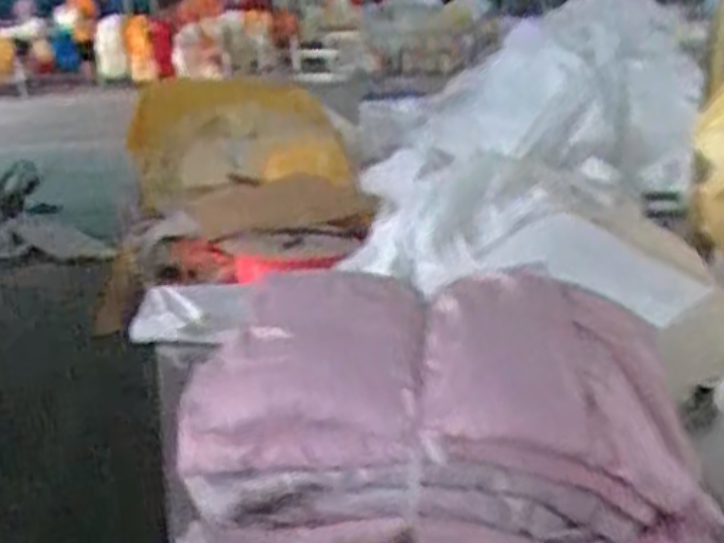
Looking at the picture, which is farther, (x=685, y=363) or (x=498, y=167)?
(x=498, y=167)

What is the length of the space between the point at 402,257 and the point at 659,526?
831 mm

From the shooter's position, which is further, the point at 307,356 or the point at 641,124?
the point at 641,124

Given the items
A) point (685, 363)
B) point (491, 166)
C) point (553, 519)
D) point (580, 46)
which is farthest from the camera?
point (580, 46)

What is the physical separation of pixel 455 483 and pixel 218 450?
0.231m

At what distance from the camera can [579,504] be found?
33.51 inches

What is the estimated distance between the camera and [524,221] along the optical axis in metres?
1.538

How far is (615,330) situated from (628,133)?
1.765m

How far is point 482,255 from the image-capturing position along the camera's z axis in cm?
156.5

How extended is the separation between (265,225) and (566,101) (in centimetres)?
94.1

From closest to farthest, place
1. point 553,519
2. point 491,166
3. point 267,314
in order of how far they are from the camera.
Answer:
point 553,519
point 267,314
point 491,166

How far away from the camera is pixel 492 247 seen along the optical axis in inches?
61.32

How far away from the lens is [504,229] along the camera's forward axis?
5.061 feet

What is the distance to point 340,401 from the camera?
844mm

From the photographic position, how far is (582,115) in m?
2.693

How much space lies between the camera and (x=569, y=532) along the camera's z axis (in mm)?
856

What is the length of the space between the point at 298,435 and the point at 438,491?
0.454 ft

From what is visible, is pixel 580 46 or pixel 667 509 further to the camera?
pixel 580 46

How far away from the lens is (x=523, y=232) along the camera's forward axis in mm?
1557

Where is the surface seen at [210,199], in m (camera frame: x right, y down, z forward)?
(-0.413, -0.197, 2.541)

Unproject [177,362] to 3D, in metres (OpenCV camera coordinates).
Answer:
(-0.331, 0.163, 1.659)

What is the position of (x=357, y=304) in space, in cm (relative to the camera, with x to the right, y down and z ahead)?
(-0.5, 3.9, 109.8)

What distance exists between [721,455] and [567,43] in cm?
188.2
